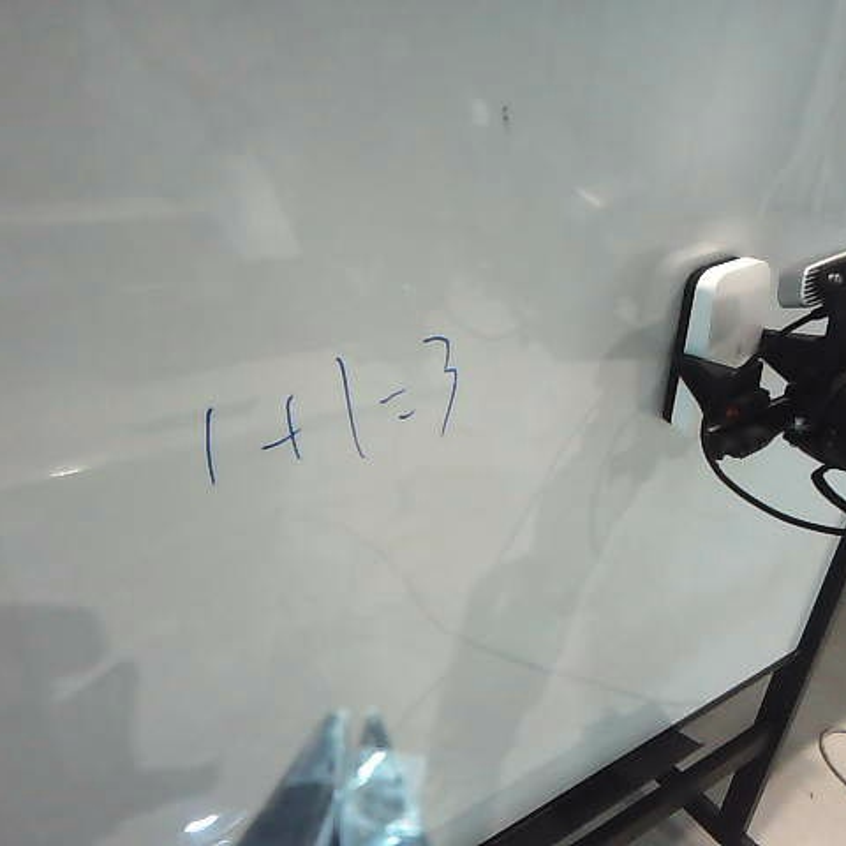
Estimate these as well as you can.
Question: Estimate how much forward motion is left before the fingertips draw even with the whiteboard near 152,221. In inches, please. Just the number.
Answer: 9.9

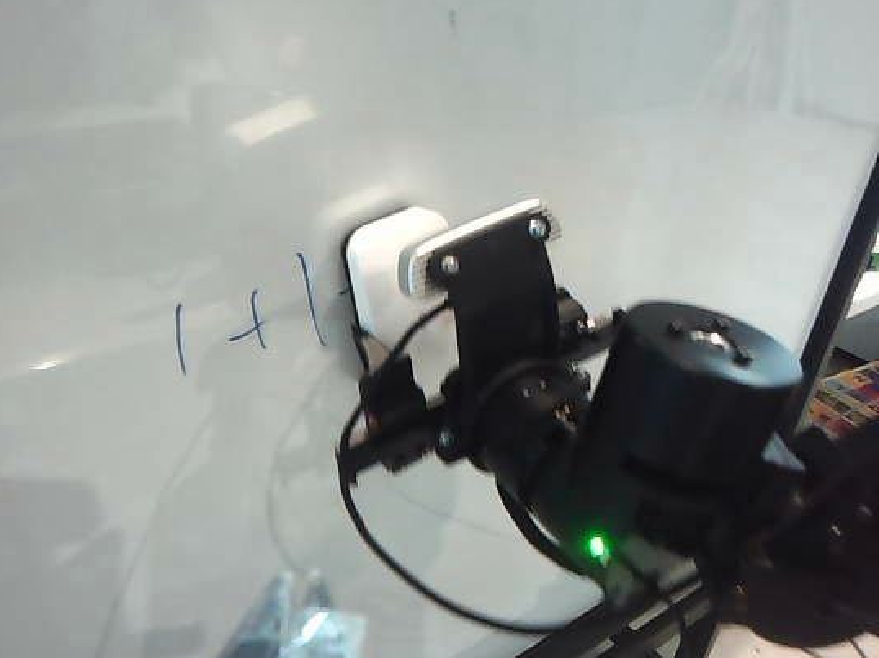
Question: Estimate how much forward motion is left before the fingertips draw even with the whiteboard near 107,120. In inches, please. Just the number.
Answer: 9.7

